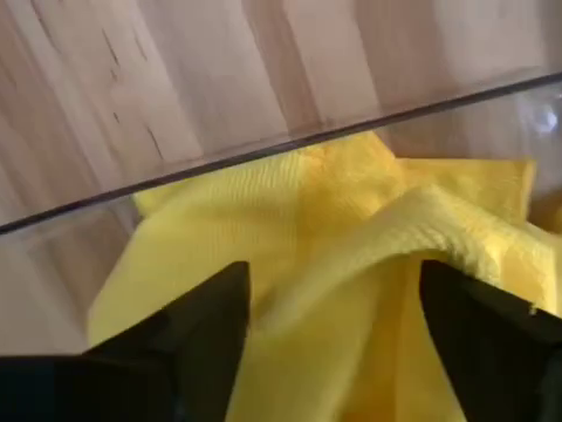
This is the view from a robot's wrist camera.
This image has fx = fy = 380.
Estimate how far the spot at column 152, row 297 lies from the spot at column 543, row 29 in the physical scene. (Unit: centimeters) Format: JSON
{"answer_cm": 19.9}
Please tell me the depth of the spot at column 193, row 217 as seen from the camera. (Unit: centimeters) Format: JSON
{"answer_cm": 17.8}
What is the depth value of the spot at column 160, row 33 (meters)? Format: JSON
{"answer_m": 0.175}
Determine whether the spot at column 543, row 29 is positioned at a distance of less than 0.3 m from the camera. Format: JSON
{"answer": true}
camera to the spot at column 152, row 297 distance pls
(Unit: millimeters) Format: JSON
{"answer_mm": 160}
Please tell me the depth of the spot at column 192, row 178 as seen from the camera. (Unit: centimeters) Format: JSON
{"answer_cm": 18.6}
